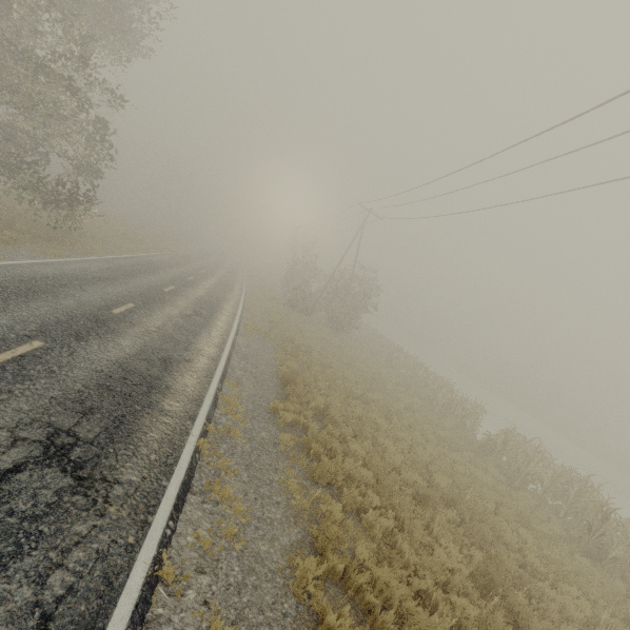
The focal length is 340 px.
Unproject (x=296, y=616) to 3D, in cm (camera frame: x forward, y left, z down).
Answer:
(430, 24, 394)

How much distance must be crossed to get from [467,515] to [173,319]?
1131 centimetres

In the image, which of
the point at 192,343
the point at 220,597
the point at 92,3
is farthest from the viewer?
the point at 92,3

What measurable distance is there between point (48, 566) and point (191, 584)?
1.56 meters

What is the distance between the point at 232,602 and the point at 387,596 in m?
2.61

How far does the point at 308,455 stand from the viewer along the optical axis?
8310 mm

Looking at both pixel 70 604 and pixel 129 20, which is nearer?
pixel 70 604

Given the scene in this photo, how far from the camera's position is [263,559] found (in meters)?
4.89

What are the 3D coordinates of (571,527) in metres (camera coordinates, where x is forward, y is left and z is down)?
(11.37, -8.74, 7.26)

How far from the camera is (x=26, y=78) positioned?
40.8ft

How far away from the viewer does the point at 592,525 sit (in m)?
10.8

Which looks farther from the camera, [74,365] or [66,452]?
[74,365]

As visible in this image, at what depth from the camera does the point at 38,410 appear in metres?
5.22

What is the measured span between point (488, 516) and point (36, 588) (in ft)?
32.5

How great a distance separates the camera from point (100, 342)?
26.9ft

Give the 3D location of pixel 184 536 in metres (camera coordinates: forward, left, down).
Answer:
(4.59, 1.81, 3.08)

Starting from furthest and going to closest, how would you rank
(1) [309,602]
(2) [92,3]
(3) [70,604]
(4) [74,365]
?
(2) [92,3]
(4) [74,365]
(1) [309,602]
(3) [70,604]

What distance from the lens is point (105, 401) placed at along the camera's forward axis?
622 cm

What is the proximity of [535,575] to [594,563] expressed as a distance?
14.2 ft

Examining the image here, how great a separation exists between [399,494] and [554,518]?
7.84 m

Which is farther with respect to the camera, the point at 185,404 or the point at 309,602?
the point at 185,404

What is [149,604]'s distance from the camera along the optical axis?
361cm
